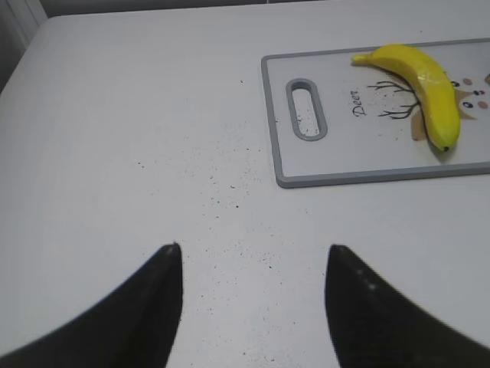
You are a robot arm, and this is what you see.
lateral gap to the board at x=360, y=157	right: 12.1 cm
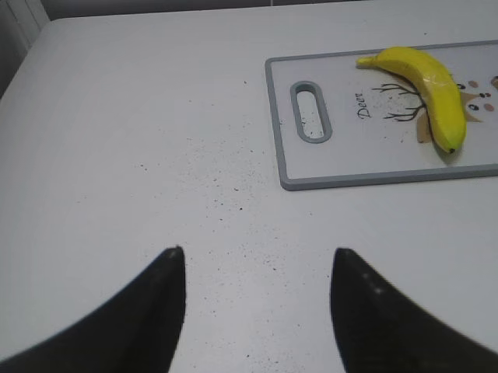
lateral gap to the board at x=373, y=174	right: 12.6 cm
